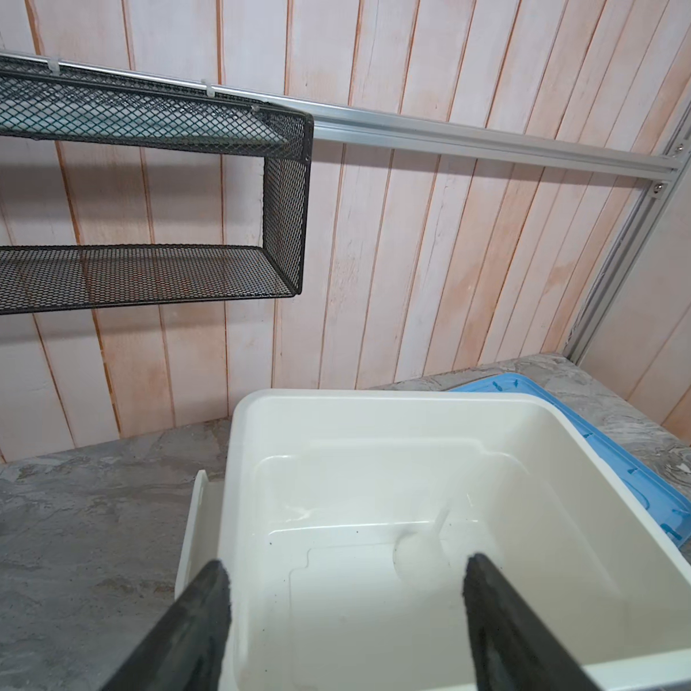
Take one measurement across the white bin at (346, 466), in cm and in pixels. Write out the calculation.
True size ~ 32.4 cm
Edge pixels: (217, 540), (668, 540)
Size in pixels = 668 - 217 = 451 px
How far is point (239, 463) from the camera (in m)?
0.29
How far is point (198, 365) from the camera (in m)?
0.51
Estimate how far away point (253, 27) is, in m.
0.36
